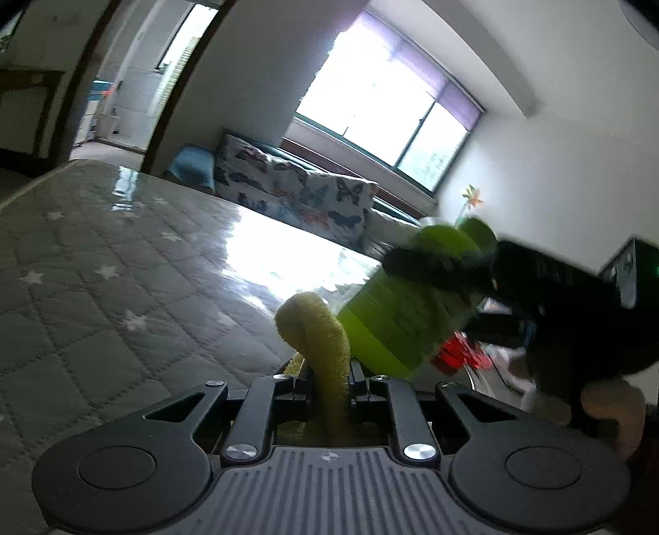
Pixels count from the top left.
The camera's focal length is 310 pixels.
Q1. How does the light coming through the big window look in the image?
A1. Very bright and overexposed

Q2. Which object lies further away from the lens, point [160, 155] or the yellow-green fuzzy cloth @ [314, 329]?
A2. Point [160, 155], I'd say.

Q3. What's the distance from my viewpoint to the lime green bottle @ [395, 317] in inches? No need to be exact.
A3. I'd estimate 7 in.

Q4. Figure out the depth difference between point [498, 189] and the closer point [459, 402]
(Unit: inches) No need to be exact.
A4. Roughly 95 in farther from the camera.

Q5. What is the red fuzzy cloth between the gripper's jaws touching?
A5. The fuzzy cloth is yellow, not red.

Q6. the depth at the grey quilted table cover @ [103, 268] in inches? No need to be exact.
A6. Depth: 9 in.

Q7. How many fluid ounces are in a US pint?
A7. There are 16 US fluid ounces in a US pint.

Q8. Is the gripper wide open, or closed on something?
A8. Closed on a fuzzy cloth

